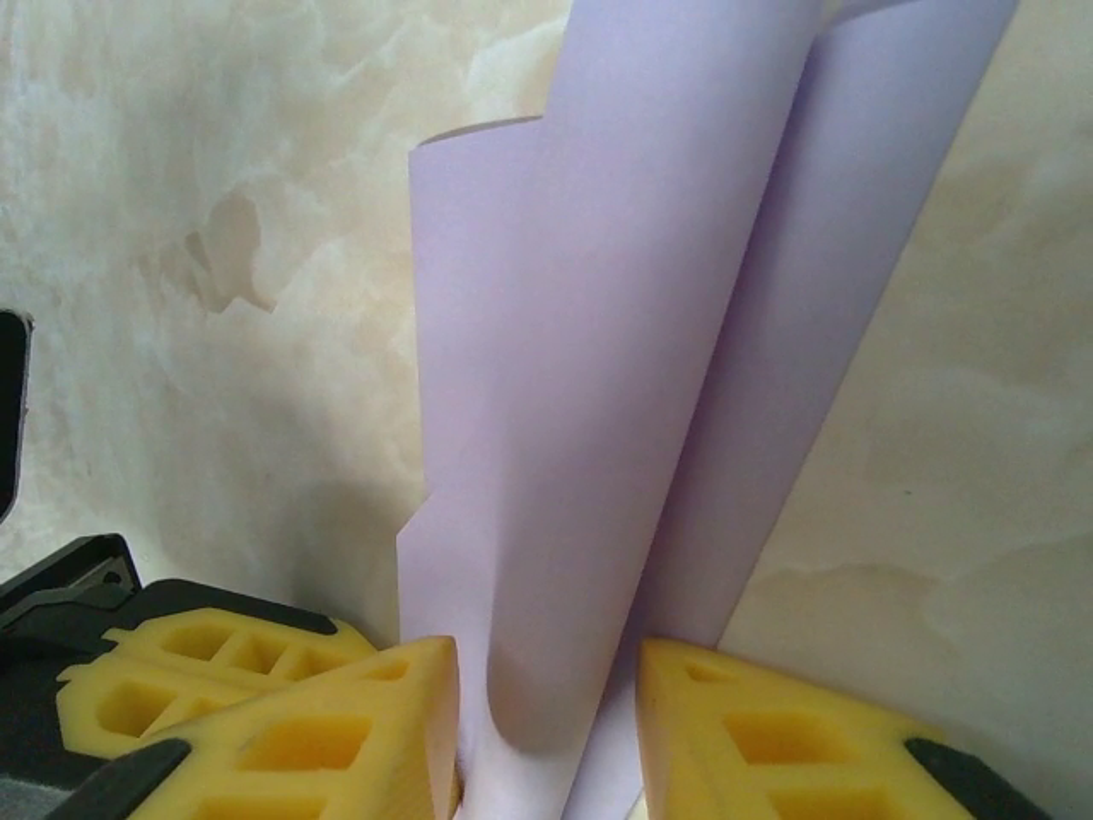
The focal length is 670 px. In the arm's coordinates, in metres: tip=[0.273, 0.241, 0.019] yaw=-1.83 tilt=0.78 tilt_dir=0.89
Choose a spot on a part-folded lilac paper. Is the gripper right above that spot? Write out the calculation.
Part-folded lilac paper: pixel (624, 409)
Where the gripper would land: (551, 671)
Gap right in the picture ≈ 0.014 m
Gap up in the picture ≈ 0.039 m
Picture right, in the arm's axes = (cos(yaw), sin(yaw)) = (cos(-1.83), sin(-1.83)) = (-0.256, -0.967)
Picture up, in the arm's axes = (-sin(yaw), cos(yaw)) = (0.967, -0.256)
Move = gap right * picture right + gap up * picture up = 0.014 * (-0.256, -0.967) + 0.039 * (0.967, -0.256) = (0.034, -0.024) m
Target = tip + move = (0.273, 0.241) + (0.034, -0.024) = (0.307, 0.217) m
Length of the move = sqrt(0.034^2 + (-0.024)^2) = 0.042 m
Lined up (within 0.02 m)? 0.042 >= 0.02, so no
